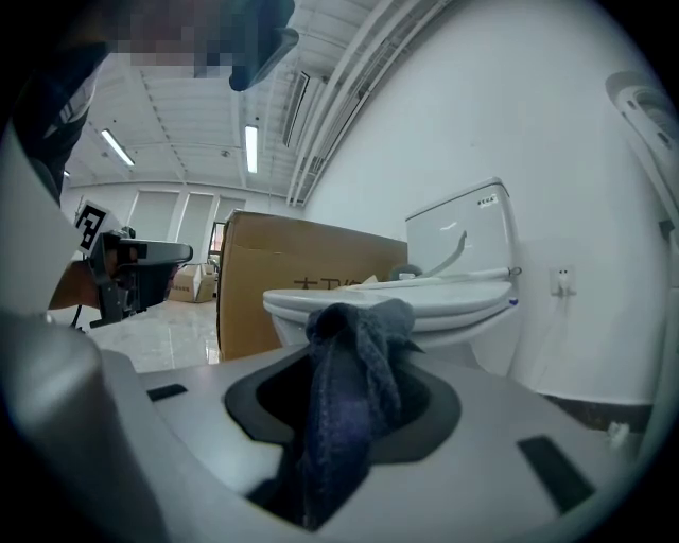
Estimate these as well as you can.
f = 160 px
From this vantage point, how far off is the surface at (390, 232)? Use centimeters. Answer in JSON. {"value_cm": 99}
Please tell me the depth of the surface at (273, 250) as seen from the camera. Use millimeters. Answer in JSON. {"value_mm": 476}
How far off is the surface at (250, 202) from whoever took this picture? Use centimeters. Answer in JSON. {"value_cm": 360}
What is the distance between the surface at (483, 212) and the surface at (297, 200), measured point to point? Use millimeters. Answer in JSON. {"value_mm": 4236}
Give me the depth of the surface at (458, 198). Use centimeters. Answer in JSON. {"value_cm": 39}
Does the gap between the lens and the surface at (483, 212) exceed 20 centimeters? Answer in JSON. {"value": true}
